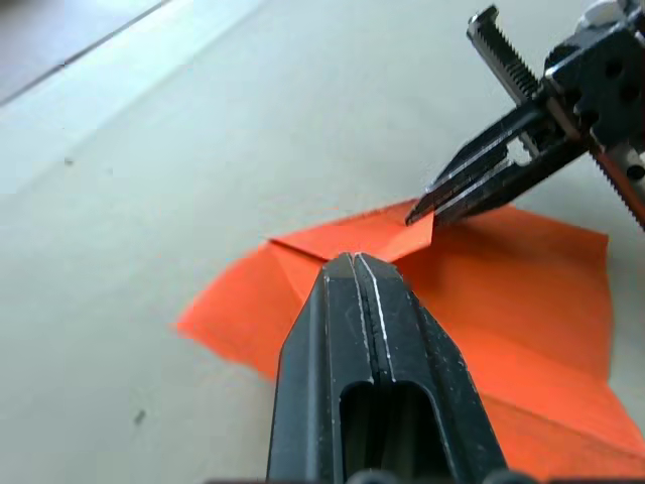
Which one's further back, point (x=480, y=209) or point (x=585, y=452)?
Answer:
point (x=480, y=209)
the camera and point (x=331, y=264) less than 160 mm apart? True or false?
Answer:
true
How much farther than point (x=320, y=278) is point (x=145, y=392) from the camera?
Answer:
approx. 59 mm
distance camera point (x=140, y=226)
Answer:
approx. 176 mm
So how far is point (x=585, y=452) from point (x=404, y=207)?
Answer:
approx. 114 mm
From where this photo was taken, how far away is point (x=404, y=207)?
Answer:
approx. 188 mm
